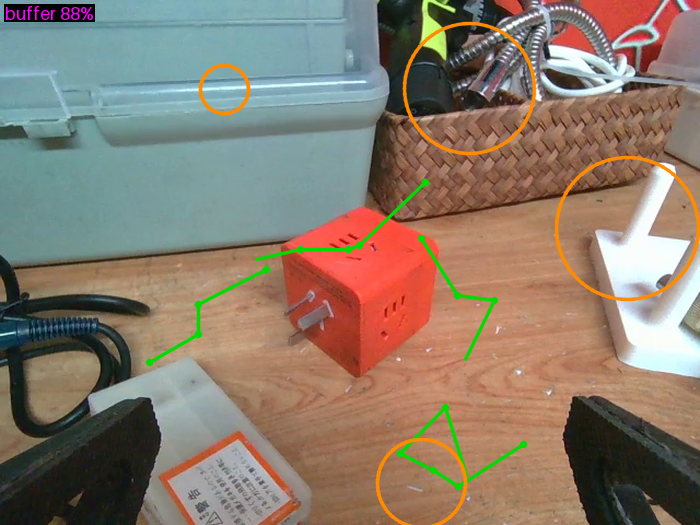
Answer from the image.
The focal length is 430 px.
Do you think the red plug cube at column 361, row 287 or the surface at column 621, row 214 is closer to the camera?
the red plug cube at column 361, row 287
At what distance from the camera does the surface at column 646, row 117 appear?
34.6 centimetres
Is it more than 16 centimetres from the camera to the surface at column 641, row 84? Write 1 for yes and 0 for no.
1
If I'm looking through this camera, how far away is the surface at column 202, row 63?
23.7 centimetres
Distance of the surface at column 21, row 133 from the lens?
23.0 centimetres
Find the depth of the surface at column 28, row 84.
22.3 centimetres
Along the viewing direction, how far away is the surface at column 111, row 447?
7.9 centimetres
